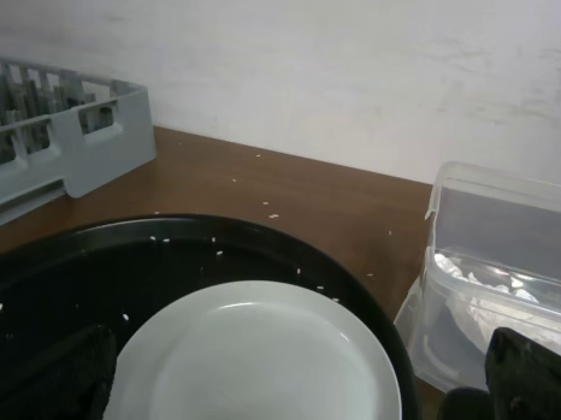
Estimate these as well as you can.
**Question:** Give the along-axis distance from the fingertip plane to the plate at pixel (255, 352). (Unit: inches) Digits only.
**Answer:** 5.7

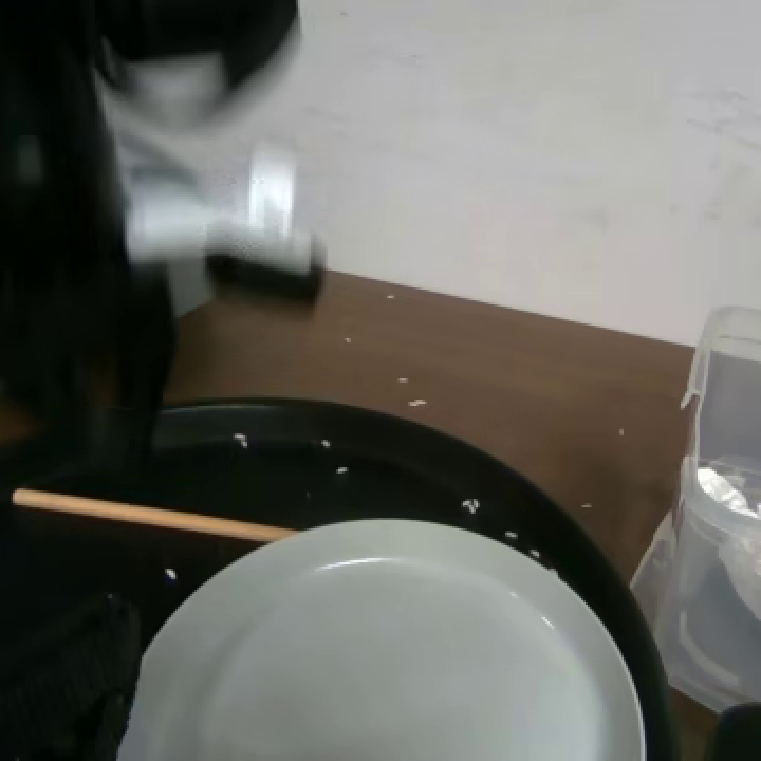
**Question:** Give the along-axis distance from the fingertip plane to the wooden chopstick. (Unit: inches) Digits only.
**Answer:** 8.4

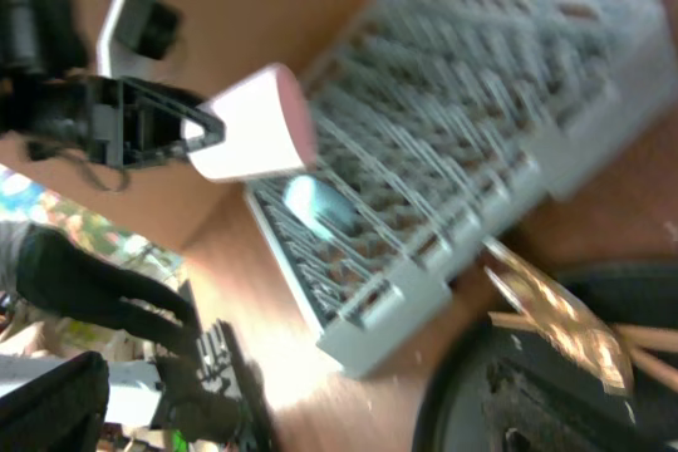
**Question:** Give the along-axis distance from the fingertip plane to the wooden chopstick at pixel (661, 339). (Unit: inches) Digits only.
**Answer:** 7.4

